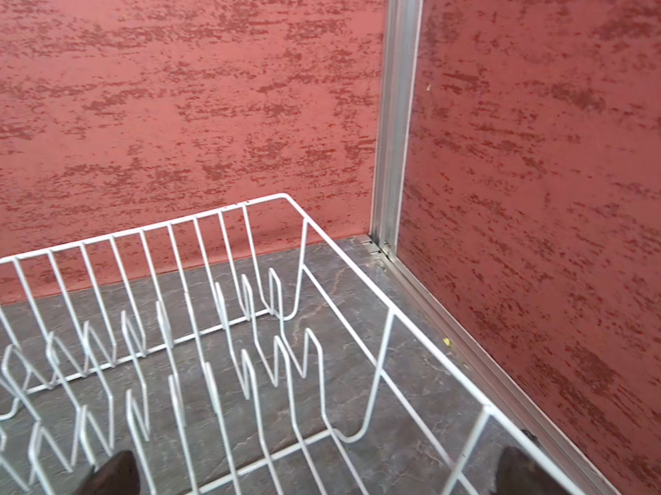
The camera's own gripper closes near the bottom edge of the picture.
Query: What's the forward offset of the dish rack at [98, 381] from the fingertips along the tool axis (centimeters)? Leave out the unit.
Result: 20.4
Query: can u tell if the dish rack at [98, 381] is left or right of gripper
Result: left
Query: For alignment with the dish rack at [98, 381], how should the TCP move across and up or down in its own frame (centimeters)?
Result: left by 19.8, down by 16.0
